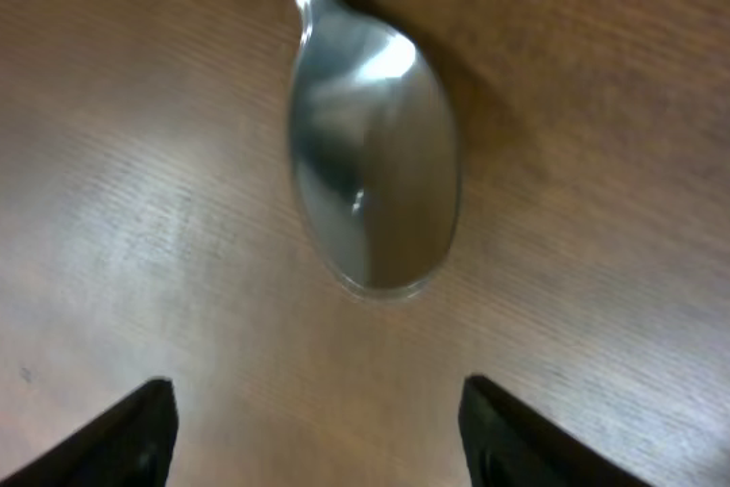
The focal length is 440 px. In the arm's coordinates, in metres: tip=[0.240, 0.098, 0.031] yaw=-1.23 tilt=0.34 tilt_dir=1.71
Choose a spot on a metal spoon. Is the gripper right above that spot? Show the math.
Metal spoon: at (372, 126)
Spot straight below the gripper: (364, 310)
Error right in the picture ≈ 0.001 m
Error up in the picture ≈ 0.054 m
Picture right, in the arm's axes = (cos(yaw), sin(yaw)) = (cos(-1.23), sin(-1.23)) = (0.334, -0.942)
Picture up, in the arm's axes = (-sin(yaw), cos(yaw)) = (0.942, 0.334)
Move = error right * picture right + error up * picture up = 0.001 * (0.334, -0.942) + 0.054 * (0.942, 0.334) = (0.051, 0.017) m
Goal = tip + move = (0.240, 0.098) + (0.051, 0.017) = (0.291, 0.115) m
Distance to move = sqrt(0.051^2 + 0.017^2) = 0.054 m
Lined up (within 0.02 m)? 0.054 >= 0.02, so no
